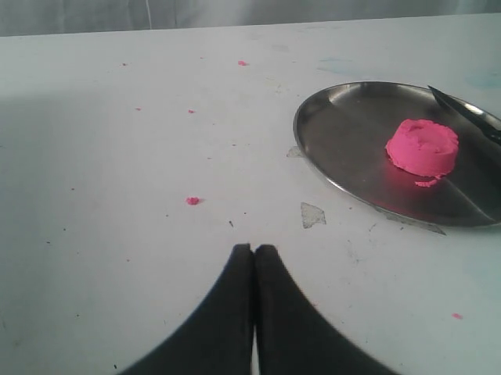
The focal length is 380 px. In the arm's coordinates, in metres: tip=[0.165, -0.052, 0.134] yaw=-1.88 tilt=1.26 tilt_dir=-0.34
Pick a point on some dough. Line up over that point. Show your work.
Dough: pixel (423, 146)
Spot straight below the gripper: below the image
Offset right in the image ≈ 0.179 m
Offset up in the image ≈ 0.241 m
Image right, in the arm's axes = (cos(yaw), sin(yaw)) = (cos(-1.88), sin(-1.88)) = (-0.304, -0.953)
Image up, in the arm's axes = (-sin(yaw), cos(yaw)) = (0.953, -0.304)
Move = offset right × image right + offset up × image up = 0.179 × (-0.304, -0.953) + 0.241 × (0.953, -0.304) = (0.175, -0.244) m
Target = tip + move = (0.165, -0.052) + (0.175, -0.244) = (0.340, -0.296) m
Length of the move = √(0.175² + (-0.244)²) = 0.300 m
Lined up before the move (within 0.02 m)? 0.300 ≥ 0.02, so no
